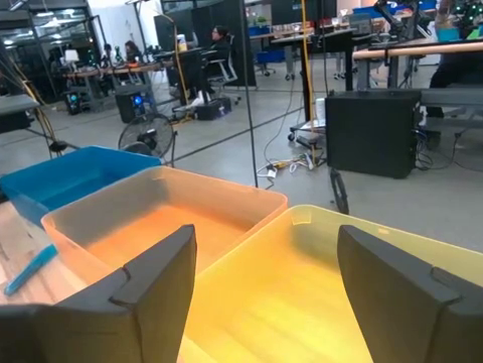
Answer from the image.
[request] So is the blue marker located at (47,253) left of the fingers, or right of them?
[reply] left
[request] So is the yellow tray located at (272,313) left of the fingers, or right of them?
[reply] right
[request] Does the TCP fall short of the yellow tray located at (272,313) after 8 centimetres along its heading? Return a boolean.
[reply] true
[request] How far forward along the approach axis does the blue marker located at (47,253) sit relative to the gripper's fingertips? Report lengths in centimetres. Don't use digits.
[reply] twenty-eight centimetres
